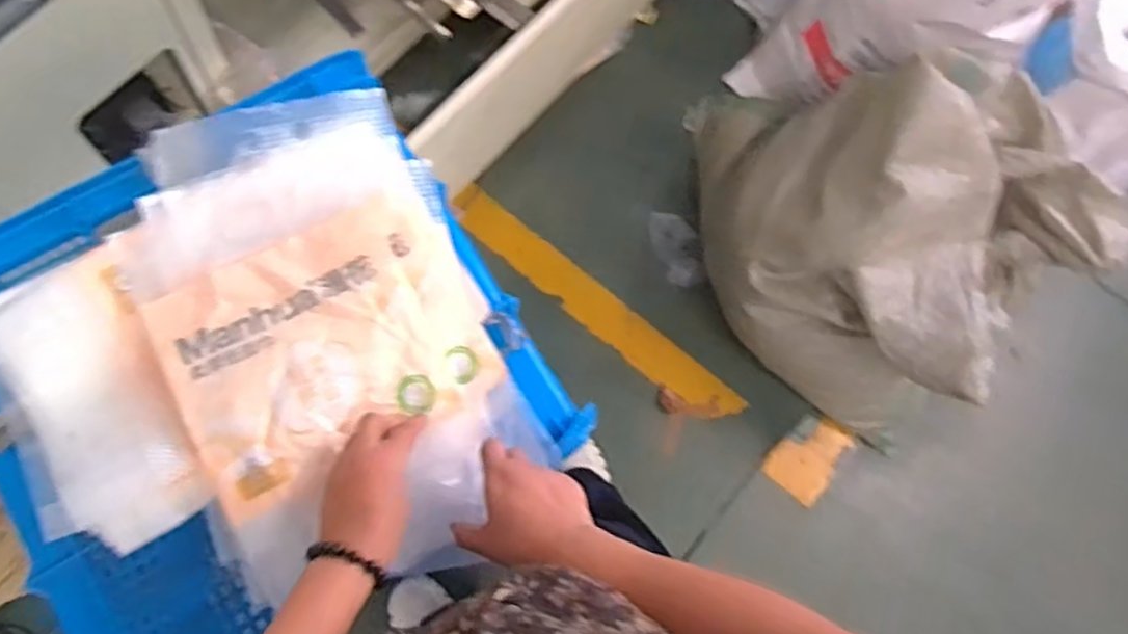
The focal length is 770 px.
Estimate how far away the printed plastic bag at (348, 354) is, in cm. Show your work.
Opposite edges: (268, 156), (430, 565)
Real span: about 41.0 cm
Span in pixels = sqrt((430 - 268)^2 + (565 - 156)^2) = 440 px
Depth = focal length * real span / span in pixels = 770 * 41.0 / 440 = 71.8 cm
